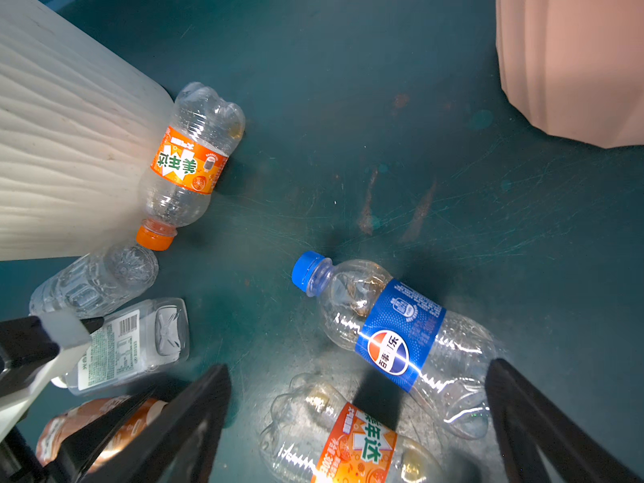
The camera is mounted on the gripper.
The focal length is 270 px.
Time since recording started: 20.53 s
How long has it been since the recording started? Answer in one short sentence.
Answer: It has been 20.53 s since the recording started.
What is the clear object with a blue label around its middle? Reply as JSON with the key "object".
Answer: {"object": "plastic bottle"}
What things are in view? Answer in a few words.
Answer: Plastic bottles, a white ribbed object, a pink ribbed object, black gripper fingers
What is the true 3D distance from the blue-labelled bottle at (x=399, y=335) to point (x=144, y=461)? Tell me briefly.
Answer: Going straight from the blue-labelled bottle at (x=399, y=335) to point (x=144, y=461) covers 0.13 m.
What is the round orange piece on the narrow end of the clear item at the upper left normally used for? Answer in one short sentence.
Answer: It is normally used to seal the item so its contents don't spill.
